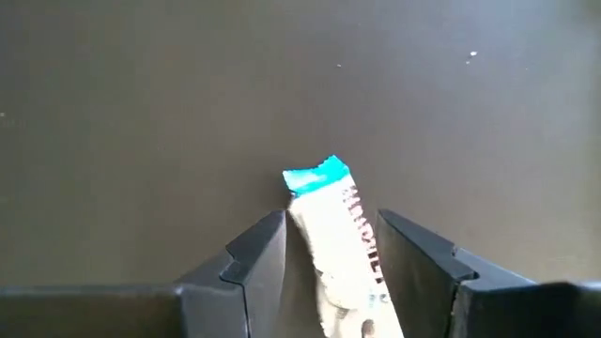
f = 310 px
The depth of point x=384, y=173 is 6 inches.
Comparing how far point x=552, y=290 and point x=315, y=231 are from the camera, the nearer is point x=552, y=290.
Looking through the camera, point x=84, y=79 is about 5 inches away.
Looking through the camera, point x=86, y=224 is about 5 inches away.
